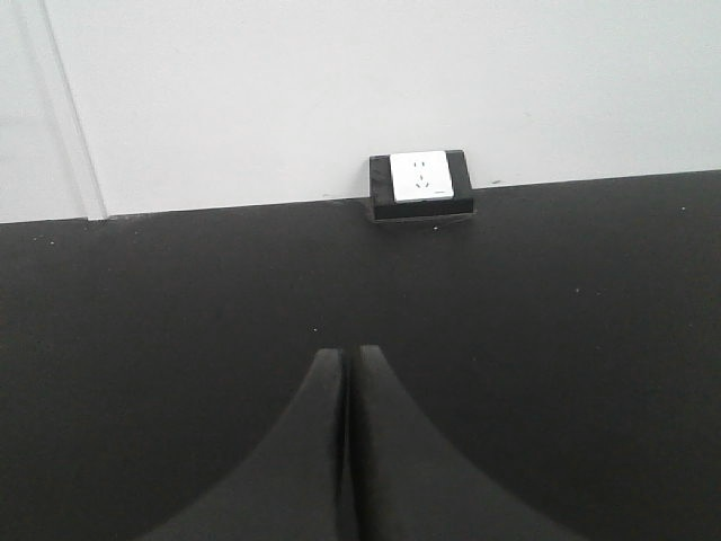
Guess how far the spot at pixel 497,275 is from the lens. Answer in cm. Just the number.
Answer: 64.9
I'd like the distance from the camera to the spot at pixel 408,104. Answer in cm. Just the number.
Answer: 81.2
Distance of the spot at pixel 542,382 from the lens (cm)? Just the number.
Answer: 48.9
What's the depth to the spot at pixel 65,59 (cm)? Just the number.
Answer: 76.3
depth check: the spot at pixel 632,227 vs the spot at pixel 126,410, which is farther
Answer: spot at pixel 632,227
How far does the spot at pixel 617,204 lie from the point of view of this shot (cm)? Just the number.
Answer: 79.3
